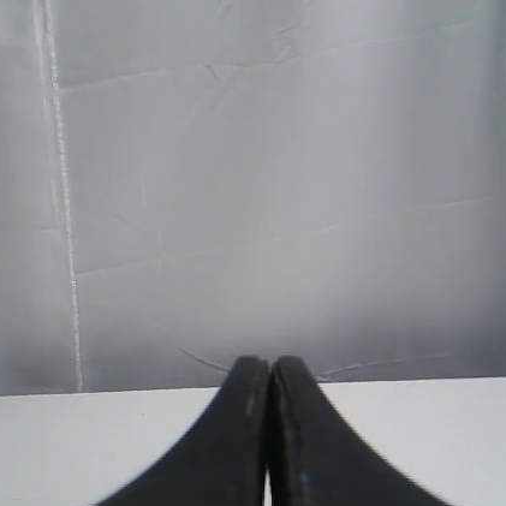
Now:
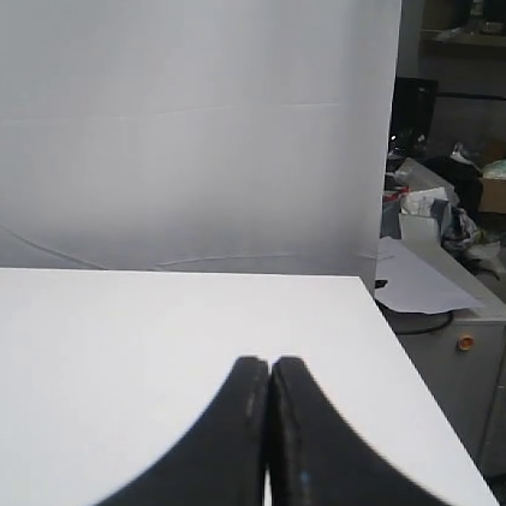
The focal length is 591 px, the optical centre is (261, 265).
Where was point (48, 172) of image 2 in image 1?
[215, 297]
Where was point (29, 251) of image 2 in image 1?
[202, 371]
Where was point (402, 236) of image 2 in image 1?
out of view
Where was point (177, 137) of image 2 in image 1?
[327, 252]
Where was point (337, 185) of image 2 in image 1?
[496, 281]
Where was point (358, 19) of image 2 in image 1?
[497, 119]
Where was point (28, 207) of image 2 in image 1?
[199, 330]
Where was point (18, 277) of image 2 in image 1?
[195, 398]
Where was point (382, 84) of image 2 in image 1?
out of view
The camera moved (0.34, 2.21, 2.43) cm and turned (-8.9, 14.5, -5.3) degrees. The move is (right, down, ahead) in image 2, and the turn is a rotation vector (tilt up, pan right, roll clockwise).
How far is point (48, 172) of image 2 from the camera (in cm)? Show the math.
Match in image 1: (215, 297)
Lens distortion: small
Without the rotation = (215, 297) rotated by (8.9, -14.5, 5.3) degrees = (59, 192)
Parallax in y = 192 - 172 = 20 px
Pixels from centre = 192 - 265 = -73 px
Depth = (focal length · move down - pixels from centre · move ahead) / parallax = (591 · 2.21 - (-73) · 2.43) / 20 = (1306.11 - (-177.39)) / 20 = 1483.5 / 20 = 74.2 cm
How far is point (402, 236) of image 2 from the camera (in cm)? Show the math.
Match in image 1: out of view, so can't triangulate
Depth ≈ 272.2 cm
